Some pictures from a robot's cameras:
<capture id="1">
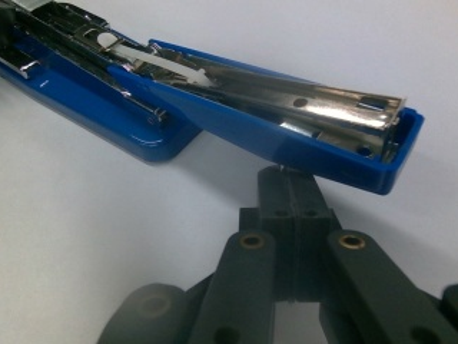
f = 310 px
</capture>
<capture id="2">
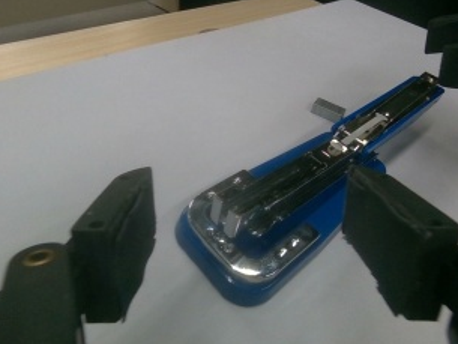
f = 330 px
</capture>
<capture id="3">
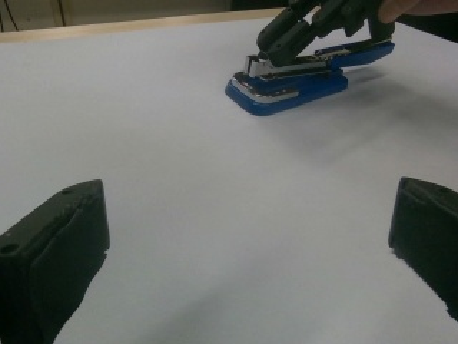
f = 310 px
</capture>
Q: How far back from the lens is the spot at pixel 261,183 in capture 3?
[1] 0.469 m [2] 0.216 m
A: [2]
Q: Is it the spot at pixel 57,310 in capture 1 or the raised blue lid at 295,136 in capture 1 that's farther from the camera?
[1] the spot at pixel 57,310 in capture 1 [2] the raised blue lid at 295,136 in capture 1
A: [1]
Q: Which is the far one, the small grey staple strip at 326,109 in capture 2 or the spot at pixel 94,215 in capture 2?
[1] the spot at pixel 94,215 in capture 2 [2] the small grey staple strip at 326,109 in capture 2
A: [2]
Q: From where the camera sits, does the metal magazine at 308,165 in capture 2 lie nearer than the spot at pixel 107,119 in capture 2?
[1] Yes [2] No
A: [1]
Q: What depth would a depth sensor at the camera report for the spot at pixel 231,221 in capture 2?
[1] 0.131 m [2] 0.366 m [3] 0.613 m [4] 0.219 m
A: [1]
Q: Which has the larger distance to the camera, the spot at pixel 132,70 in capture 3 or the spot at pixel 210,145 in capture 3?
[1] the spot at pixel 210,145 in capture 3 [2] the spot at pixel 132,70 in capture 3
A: [2]
